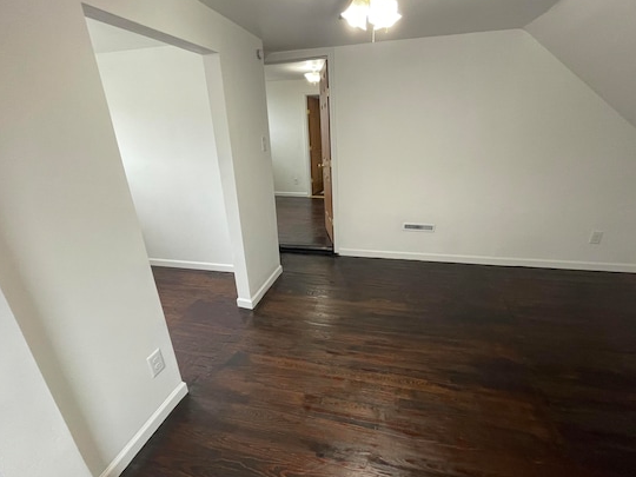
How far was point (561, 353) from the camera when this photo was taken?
6.82ft

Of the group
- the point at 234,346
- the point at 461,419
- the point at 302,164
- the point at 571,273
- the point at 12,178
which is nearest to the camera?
the point at 12,178

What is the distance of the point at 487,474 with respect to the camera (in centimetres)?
138

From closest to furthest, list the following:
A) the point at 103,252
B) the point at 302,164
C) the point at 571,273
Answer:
the point at 103,252
the point at 571,273
the point at 302,164

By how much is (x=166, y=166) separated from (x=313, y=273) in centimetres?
188

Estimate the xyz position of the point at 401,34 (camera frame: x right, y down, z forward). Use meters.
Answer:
(0.74, -1.79, 2.88)

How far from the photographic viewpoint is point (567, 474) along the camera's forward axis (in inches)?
53.6

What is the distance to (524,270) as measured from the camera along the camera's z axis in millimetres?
3265

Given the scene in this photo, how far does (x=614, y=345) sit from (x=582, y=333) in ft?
0.59

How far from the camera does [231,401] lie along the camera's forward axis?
1850 mm

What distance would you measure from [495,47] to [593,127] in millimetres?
1124

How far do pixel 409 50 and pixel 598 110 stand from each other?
1.74m

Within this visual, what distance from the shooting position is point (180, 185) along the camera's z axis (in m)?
3.38

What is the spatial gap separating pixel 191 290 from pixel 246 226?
1030 millimetres

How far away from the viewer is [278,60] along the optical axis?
3393 mm

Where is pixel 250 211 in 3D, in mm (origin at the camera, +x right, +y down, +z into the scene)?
(-575, -224, 2748)

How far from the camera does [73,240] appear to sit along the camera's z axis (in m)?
1.25

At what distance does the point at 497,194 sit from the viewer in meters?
3.22

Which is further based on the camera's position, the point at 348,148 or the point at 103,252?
the point at 348,148

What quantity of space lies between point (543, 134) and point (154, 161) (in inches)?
150

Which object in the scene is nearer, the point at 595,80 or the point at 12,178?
the point at 12,178

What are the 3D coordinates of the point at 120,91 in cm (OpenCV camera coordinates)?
(-190, -141, 319)

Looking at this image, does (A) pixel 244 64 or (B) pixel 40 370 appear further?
(A) pixel 244 64
